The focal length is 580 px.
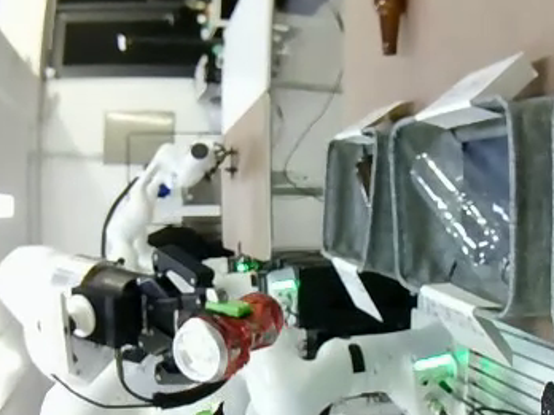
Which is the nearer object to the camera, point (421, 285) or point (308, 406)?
point (421, 285)

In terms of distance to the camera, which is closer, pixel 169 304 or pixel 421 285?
pixel 169 304

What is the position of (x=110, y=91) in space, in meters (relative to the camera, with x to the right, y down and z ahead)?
(-1.605, -1.126, 5.374)

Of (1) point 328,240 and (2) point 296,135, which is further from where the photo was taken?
(2) point 296,135

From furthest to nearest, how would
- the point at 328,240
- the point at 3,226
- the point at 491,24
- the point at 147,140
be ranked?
the point at 147,140, the point at 3,226, the point at 328,240, the point at 491,24

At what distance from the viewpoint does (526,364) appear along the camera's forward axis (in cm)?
77.8

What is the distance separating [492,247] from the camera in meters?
0.69

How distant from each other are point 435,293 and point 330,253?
39.4 cm

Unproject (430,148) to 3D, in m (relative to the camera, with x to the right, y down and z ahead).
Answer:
(0.208, -0.083, 0.774)

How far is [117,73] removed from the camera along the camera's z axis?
5355 millimetres

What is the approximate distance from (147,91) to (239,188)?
322.2 centimetres

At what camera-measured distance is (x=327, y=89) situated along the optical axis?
311.5 cm

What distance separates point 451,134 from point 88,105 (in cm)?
511.8

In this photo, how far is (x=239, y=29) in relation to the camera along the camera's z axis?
2.63 metres

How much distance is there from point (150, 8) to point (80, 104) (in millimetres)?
1108

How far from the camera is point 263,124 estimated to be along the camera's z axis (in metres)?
2.15

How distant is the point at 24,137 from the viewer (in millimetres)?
4922

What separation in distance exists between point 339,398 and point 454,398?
0.21 m

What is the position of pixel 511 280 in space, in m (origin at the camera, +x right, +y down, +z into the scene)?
(0.216, 0.065, 0.502)

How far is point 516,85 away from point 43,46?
5.08 meters

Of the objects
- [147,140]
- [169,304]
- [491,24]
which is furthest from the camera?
[147,140]

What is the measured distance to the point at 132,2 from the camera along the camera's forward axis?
5189 millimetres

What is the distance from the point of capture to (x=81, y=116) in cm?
536.6
